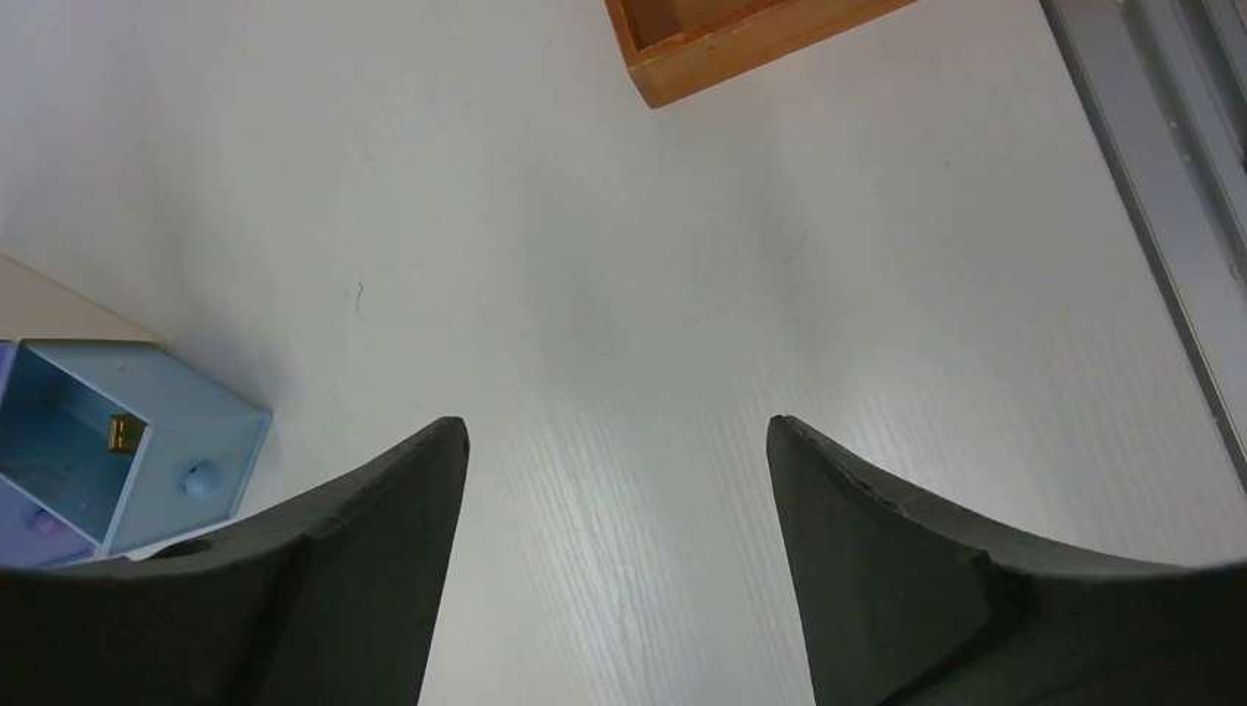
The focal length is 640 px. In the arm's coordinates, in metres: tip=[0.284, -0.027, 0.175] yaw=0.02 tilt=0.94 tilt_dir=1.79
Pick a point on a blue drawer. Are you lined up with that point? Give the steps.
Blue drawer: at (131, 500)
Spot straight below the gripper: (706, 398)
Error right in the picture ≈ -0.274 m
Error up in the picture ≈ -0.051 m
Picture right, in the arm's axes = (cos(yaw), sin(yaw)) = (cos(0.02), sin(0.02)) = (1.000, 0.020)
Picture up, in the arm's axes = (-sin(yaw), cos(yaw)) = (-0.020, 1.000)
Move = error right · picture right + error up · picture up = -0.274 · (1.000, 0.020) + (-0.051) · (-0.020, 1.000) = (-0.273, -0.056) m
Goal = tip + move = (0.284, -0.027) + (-0.273, -0.056) = (0.011, -0.083) m
Distance to move = √((-0.273)² + (-0.056)²) = 0.279 m
Lined up (within 0.02 m)? 0.279 ≥ 0.02, so no
